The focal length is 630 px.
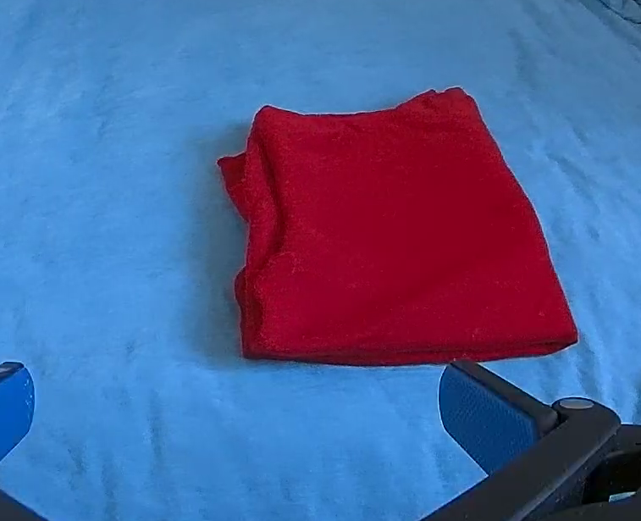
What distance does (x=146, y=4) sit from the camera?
774 millimetres

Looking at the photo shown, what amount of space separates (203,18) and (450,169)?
412mm

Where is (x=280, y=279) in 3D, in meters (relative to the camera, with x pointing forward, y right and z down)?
(0.421, -0.026, 0.012)

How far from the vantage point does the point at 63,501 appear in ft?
1.065

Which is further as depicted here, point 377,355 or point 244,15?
point 244,15

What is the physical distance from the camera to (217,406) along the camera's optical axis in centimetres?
37.9

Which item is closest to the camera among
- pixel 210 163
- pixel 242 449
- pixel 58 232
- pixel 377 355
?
pixel 242 449

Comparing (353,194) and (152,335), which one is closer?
(152,335)

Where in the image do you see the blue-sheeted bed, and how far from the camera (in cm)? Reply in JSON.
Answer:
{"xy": [74, 144], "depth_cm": 55.2}

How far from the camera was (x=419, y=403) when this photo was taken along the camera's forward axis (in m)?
0.391

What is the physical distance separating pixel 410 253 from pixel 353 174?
8.8 centimetres

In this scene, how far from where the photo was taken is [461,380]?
136 mm

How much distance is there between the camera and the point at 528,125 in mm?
621

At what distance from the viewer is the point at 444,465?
36.4 centimetres

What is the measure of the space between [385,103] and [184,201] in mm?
243

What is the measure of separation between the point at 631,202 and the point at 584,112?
0.150 meters

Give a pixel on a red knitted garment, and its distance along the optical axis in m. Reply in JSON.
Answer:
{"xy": [392, 241], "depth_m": 0.479}

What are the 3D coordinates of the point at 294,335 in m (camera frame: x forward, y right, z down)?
(0.398, -0.016, 0.048)

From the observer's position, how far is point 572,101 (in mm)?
665
